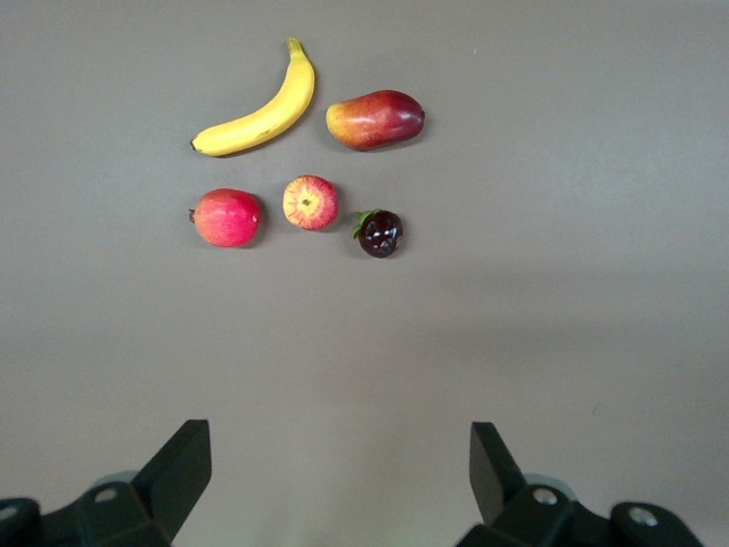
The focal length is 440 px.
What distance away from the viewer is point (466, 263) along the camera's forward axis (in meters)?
0.611

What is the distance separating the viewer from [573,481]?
0.654 meters

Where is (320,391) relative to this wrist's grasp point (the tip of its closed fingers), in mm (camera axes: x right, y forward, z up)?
(-58, 474, -101)

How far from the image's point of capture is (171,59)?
0.577m

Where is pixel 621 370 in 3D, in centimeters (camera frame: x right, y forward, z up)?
(36.4, 63.0, -13.3)

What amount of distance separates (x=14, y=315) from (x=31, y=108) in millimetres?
287

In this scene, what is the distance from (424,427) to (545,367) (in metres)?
0.194

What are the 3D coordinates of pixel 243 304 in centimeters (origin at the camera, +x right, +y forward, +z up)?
(-17.6, 62.1, -3.7)

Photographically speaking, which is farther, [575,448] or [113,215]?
[575,448]

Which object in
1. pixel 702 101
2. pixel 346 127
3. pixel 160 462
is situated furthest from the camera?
pixel 702 101

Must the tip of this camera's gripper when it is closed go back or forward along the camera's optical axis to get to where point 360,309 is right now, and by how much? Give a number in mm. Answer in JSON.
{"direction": "forward", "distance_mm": 457}

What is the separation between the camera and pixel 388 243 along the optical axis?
55.9 cm

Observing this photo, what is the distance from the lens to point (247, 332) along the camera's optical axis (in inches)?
24.67

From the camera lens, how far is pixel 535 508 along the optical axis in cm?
10.0

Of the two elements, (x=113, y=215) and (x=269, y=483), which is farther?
(x=269, y=483)

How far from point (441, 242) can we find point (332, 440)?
0.329 metres

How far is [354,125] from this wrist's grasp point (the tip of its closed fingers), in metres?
0.448

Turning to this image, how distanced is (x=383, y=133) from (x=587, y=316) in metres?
0.379

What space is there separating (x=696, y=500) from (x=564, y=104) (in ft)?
2.017

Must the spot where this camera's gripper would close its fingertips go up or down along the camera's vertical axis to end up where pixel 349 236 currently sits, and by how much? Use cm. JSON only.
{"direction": "up", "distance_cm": 12.0}

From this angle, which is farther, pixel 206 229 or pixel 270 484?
pixel 270 484

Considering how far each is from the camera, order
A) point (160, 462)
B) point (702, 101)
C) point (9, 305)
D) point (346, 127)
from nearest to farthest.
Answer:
point (160, 462) < point (346, 127) < point (702, 101) < point (9, 305)

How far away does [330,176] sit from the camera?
23.49 inches

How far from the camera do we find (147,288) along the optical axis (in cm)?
61.9

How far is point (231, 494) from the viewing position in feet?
2.168

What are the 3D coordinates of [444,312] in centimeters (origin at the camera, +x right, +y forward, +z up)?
(10.8, 62.1, -4.8)

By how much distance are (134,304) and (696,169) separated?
797 millimetres
